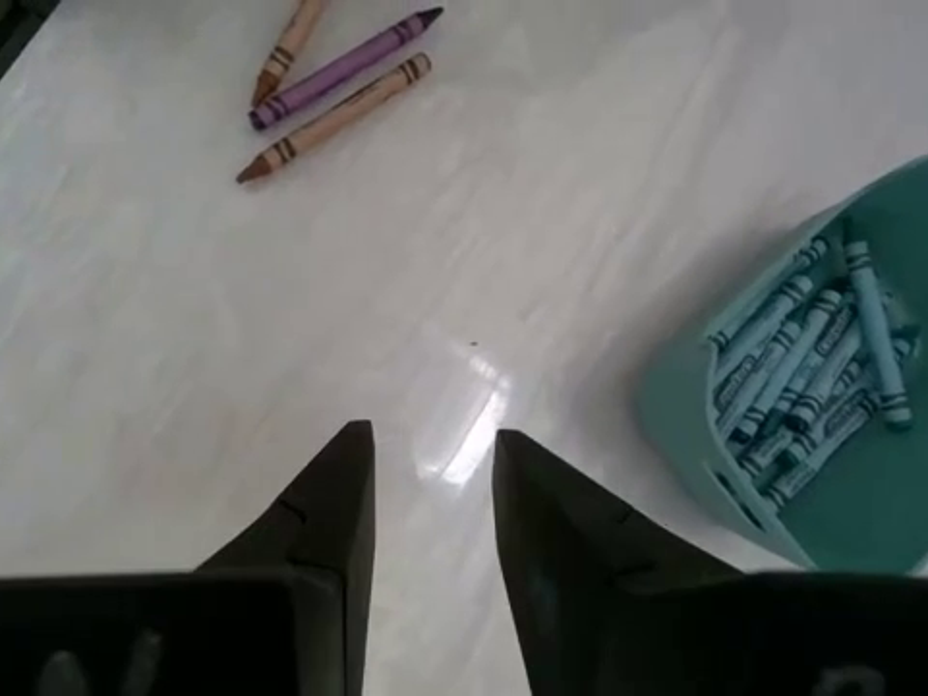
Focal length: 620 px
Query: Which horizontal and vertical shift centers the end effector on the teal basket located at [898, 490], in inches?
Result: Just 7.7 inches right and 3.2 inches down.
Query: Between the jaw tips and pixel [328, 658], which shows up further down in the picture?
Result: Pixel [328, 658] is further down in the picture.
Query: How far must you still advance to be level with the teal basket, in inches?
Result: Roughly 4.5 inches ahead of the tips.
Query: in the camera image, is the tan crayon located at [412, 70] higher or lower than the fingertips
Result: In the camera image, the tan crayon located at [412, 70] appears higher than the fingertips.
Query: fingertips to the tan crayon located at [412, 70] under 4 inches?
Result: No.
